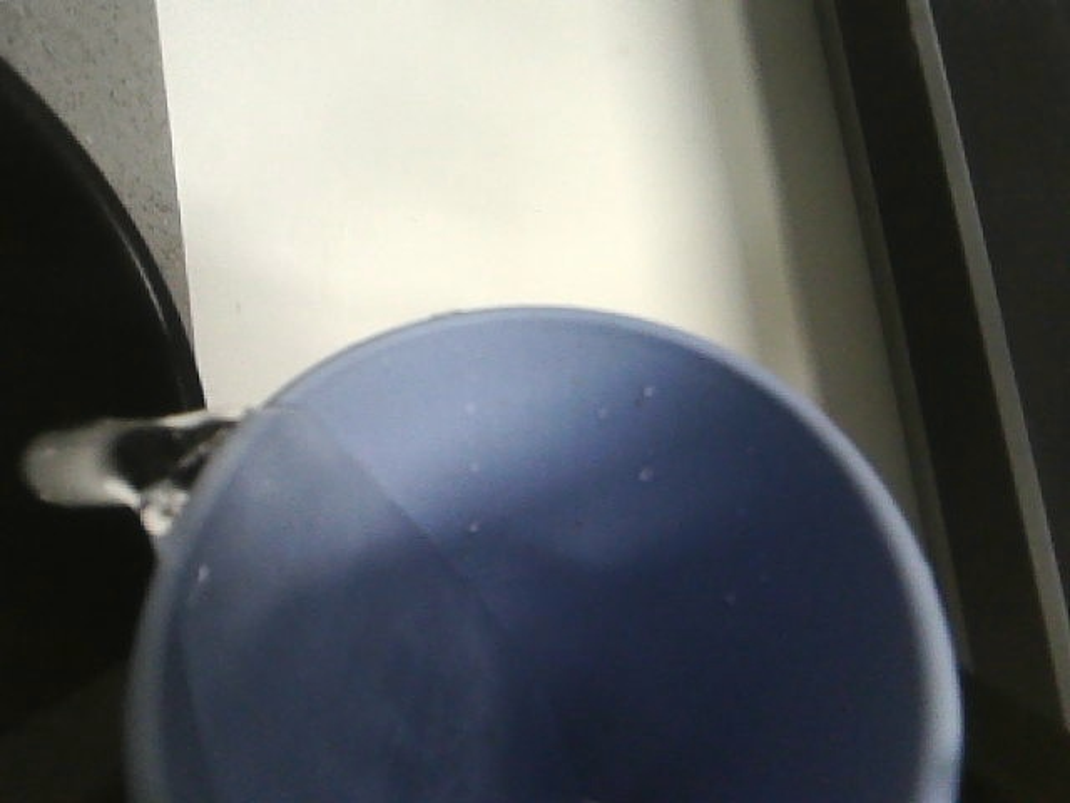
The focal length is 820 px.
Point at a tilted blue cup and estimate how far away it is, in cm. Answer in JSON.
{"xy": [552, 586], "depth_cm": 11.7}
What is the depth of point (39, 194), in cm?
16.5
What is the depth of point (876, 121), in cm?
25.0
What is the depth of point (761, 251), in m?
0.311
